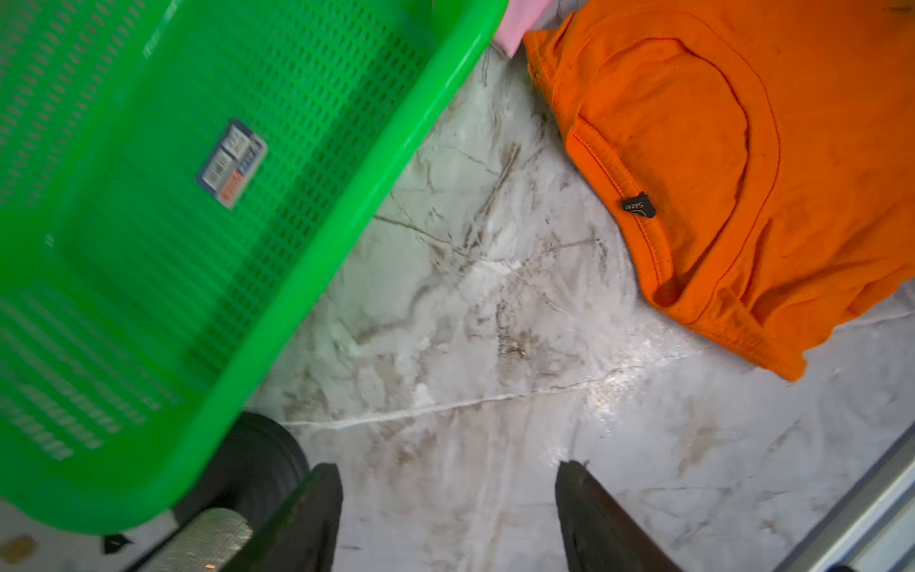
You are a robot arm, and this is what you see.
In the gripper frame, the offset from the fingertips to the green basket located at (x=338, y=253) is 2.1 inches to the left, 1.4 inches up and 3.2 inches forward.
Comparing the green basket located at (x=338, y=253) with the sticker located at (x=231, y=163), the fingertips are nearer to the green basket.
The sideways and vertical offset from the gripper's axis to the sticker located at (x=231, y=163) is 6.5 inches to the left and 2.4 inches up.
